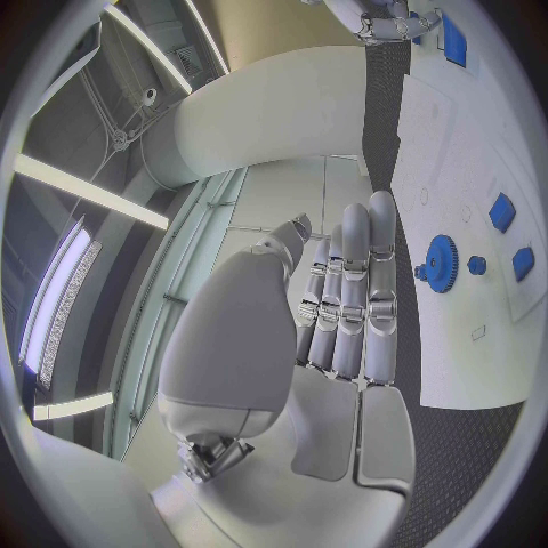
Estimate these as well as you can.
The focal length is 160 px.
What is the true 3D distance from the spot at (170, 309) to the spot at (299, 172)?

187 centimeters.

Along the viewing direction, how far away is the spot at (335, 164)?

156 centimeters.

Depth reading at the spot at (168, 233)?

135 centimeters.

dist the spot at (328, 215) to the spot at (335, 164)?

66 centimeters.

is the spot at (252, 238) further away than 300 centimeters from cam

Nope.

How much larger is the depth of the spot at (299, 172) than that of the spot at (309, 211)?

24 centimeters.

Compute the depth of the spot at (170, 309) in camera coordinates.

143 centimeters.

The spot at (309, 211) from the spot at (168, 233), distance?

142 centimeters.

